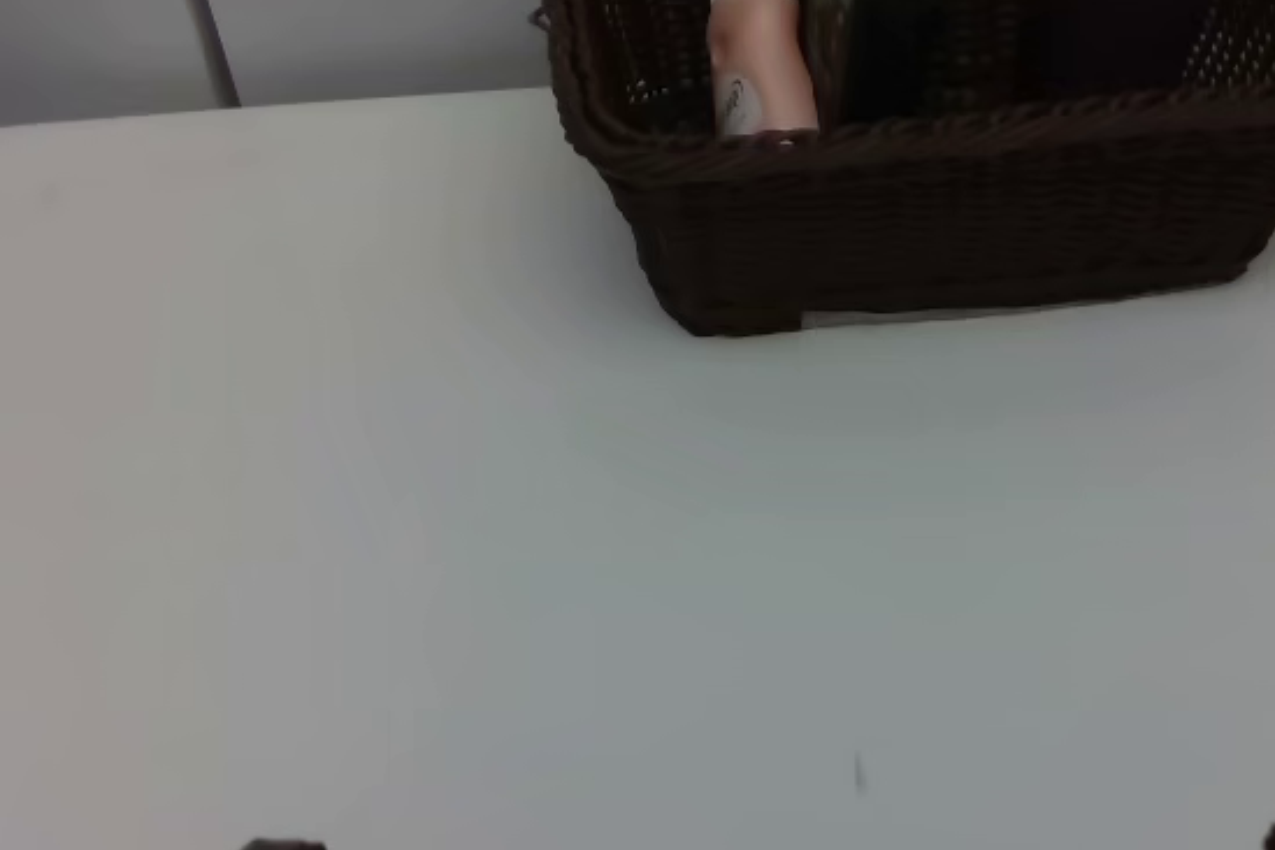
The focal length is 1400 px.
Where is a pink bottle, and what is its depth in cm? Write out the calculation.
Pixel: (760, 82)
Edge pixels: (712, 54), (797, 45)
Span in the image = √((797 − 712)² + (54 − 45)²) = 85 px
Real span ≈ 3.4 cm
Distance from the camera = focal length × real span ÷ span in the image = 1400 × 3.4 ÷ 85 = 56.0 cm
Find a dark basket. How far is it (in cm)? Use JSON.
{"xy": [992, 200], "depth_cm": 49.5}
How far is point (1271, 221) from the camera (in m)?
0.531
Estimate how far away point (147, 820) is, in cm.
40.8
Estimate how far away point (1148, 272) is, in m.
0.544
